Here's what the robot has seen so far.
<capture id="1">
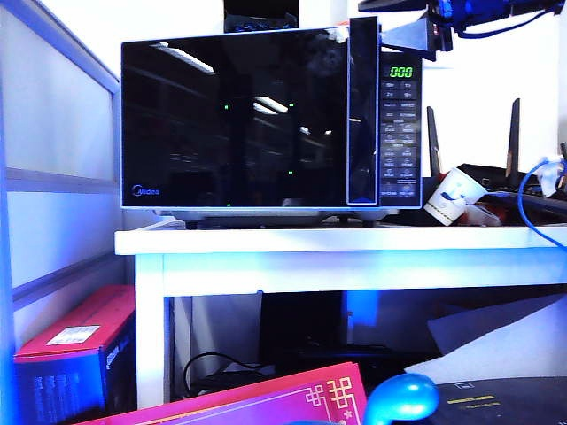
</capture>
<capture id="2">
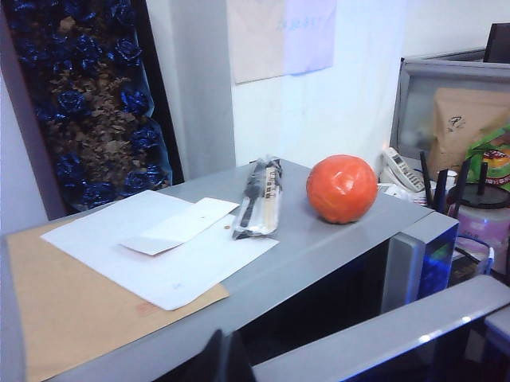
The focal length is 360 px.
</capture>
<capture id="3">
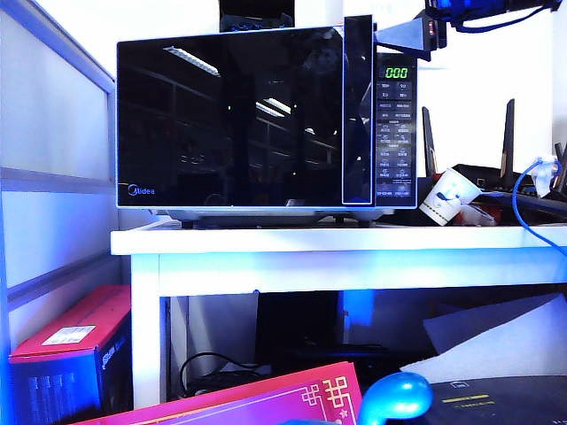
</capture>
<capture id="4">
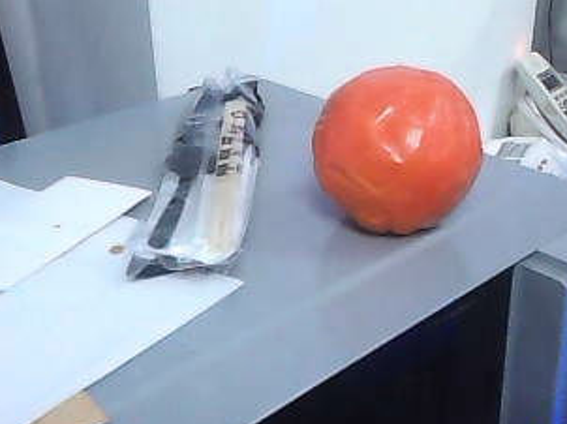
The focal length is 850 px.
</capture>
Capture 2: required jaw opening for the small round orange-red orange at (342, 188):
3.0 inches
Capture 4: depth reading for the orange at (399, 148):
13.8 inches
